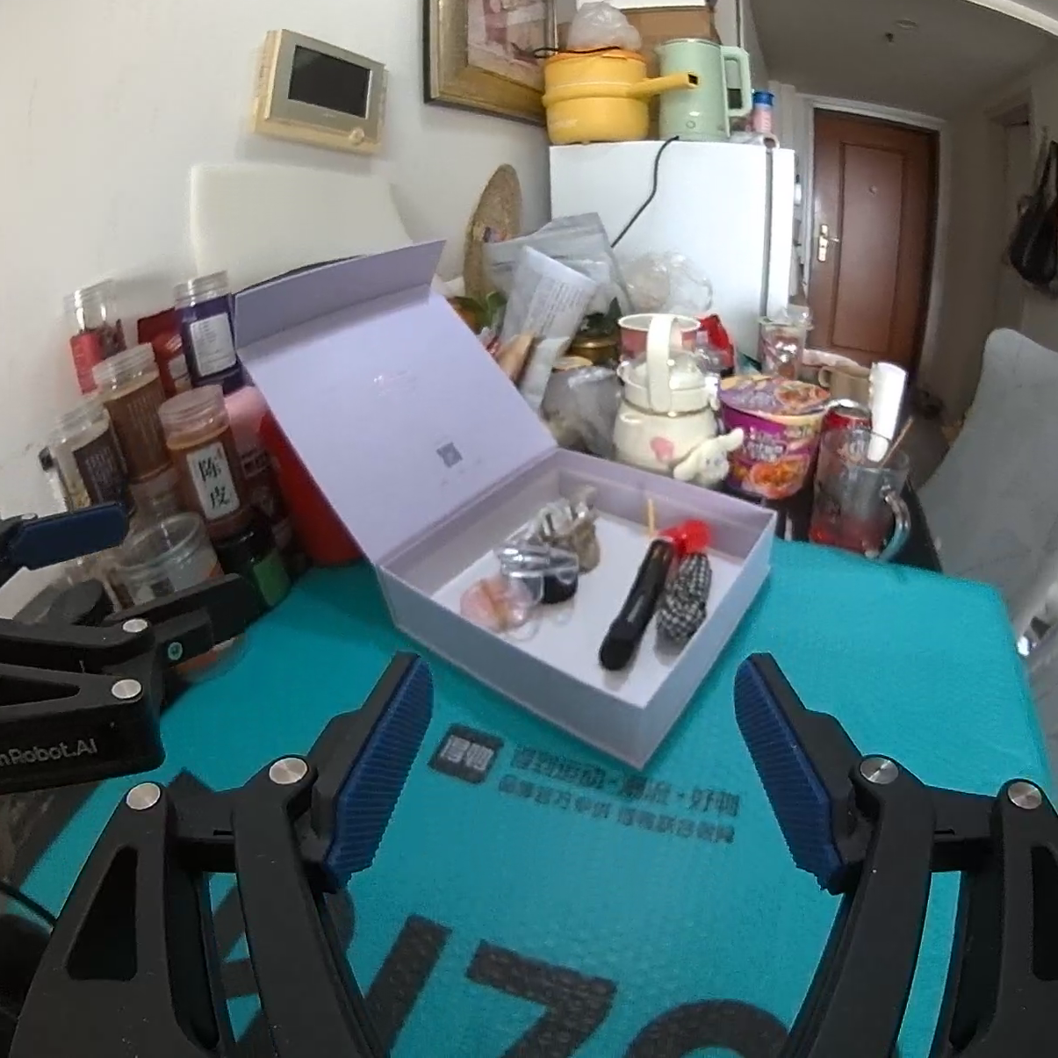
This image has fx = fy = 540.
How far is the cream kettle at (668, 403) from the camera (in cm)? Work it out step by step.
Real size: about 14.2 cm
Opposite edges: (662, 473), (676, 319)
Size in the image = sqrt((676 - 662)^2 + (473 - 319)^2) = 155 px
Distance from the camera = focal length * real size / size in the image = 540 * 14.2 / 155 = 49.5 cm
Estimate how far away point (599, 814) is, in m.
0.27
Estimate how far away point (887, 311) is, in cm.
318.5
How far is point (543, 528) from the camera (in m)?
0.45
